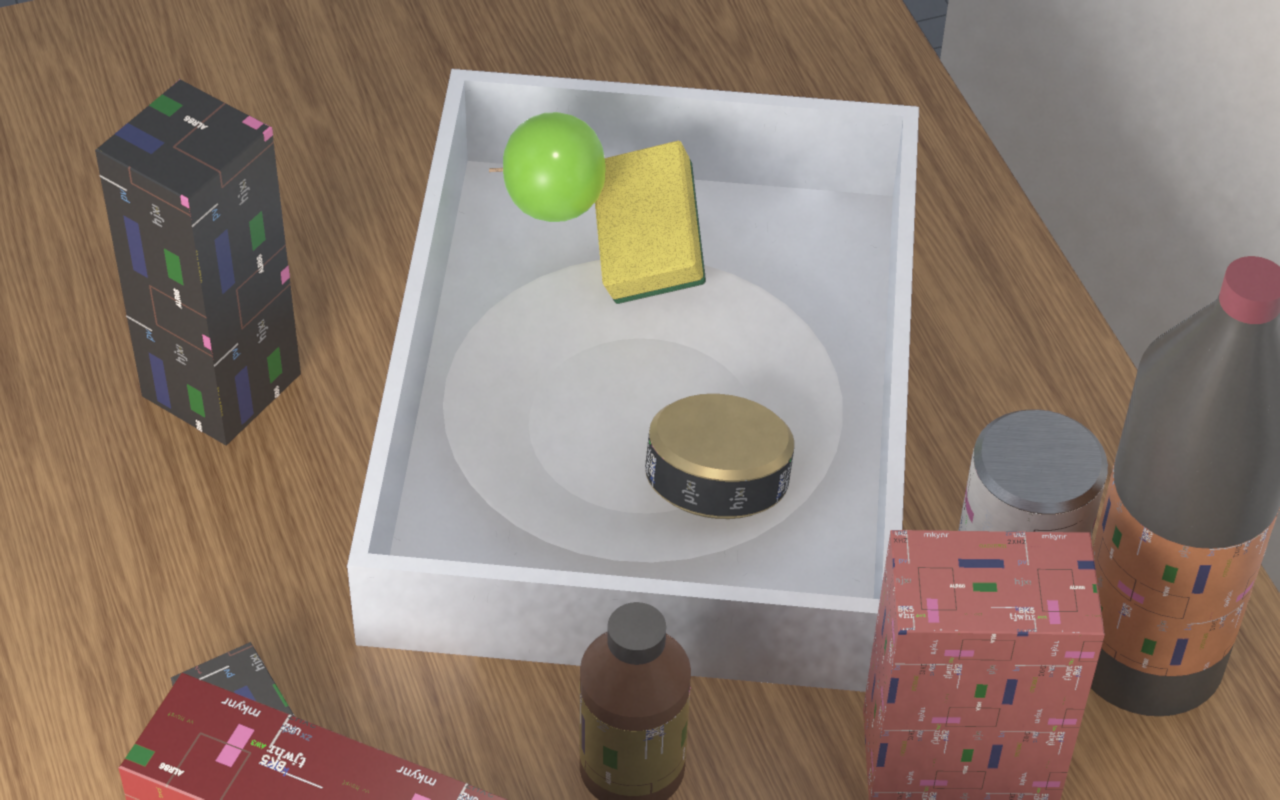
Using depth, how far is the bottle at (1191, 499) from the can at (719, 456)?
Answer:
1.0 feet
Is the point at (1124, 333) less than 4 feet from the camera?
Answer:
no
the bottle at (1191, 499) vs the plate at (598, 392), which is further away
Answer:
the plate
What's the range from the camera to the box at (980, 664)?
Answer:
4.3 feet
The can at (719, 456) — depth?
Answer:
4.9 feet
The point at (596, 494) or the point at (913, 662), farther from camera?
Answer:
the point at (596, 494)
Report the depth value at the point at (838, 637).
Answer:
4.7 feet
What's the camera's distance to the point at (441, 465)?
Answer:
5.2 feet
